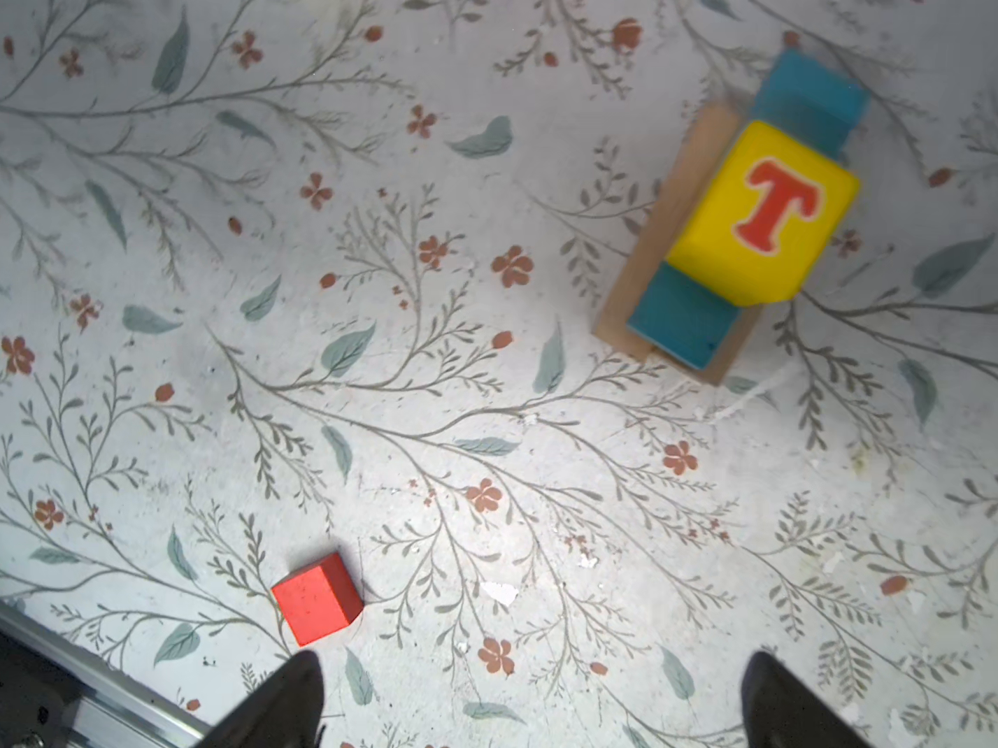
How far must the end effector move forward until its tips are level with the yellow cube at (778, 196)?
0.06 m.
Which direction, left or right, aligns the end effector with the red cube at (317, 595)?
Left.
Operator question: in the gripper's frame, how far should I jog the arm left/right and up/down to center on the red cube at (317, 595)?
Left: 0.10 m; down: 0.08 m.
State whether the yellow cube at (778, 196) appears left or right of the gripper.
Right.
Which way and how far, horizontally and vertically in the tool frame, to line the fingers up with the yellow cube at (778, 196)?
Right: 0.06 m; up: 0.08 m.
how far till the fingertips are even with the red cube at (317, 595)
0.10 m.
